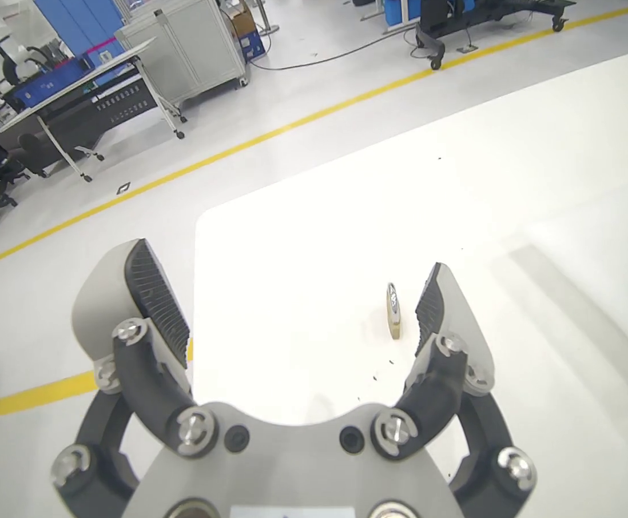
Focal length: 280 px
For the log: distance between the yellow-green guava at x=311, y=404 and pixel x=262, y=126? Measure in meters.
yellow-green guava not visible
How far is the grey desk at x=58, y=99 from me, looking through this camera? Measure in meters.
2.0 metres
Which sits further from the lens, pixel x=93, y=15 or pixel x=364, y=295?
pixel x=93, y=15
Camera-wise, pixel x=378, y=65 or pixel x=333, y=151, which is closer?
pixel x=333, y=151
